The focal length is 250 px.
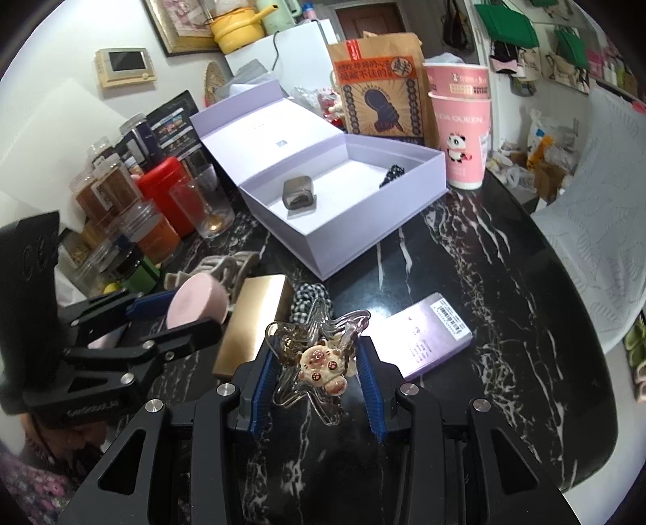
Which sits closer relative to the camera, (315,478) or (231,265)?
(315,478)

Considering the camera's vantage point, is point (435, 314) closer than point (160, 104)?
Yes

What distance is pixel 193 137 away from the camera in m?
0.433

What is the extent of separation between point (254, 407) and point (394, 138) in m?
0.429

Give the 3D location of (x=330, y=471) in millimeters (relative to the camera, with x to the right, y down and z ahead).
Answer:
(9, 134, 132)

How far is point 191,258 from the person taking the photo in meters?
0.380

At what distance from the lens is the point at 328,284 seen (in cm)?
25.0

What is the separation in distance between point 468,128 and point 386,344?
0.266 meters

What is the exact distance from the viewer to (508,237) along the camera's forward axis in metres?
0.216

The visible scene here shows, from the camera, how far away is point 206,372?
0.218 m

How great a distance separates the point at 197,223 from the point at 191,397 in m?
0.280

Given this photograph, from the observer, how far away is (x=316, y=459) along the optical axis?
0.461 ft

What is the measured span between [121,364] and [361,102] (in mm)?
461

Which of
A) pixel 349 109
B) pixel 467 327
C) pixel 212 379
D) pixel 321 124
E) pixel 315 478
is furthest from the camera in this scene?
pixel 321 124

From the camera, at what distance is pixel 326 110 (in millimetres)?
578

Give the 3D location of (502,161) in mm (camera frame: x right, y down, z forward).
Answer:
(1442, -894, 1405)

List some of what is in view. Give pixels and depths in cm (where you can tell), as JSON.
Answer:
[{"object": "small lilac carton", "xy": [428, 343], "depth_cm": 16.1}, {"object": "open lilac box", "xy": [351, 238], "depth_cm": 24.6}, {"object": "bear charm", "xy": [319, 364], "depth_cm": 9.1}, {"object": "checked scrunchie", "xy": [307, 297]}, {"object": "gold box", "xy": [250, 323], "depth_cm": 19.4}, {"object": "grey block", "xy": [298, 194], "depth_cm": 33.6}]

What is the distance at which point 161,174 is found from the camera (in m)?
0.356
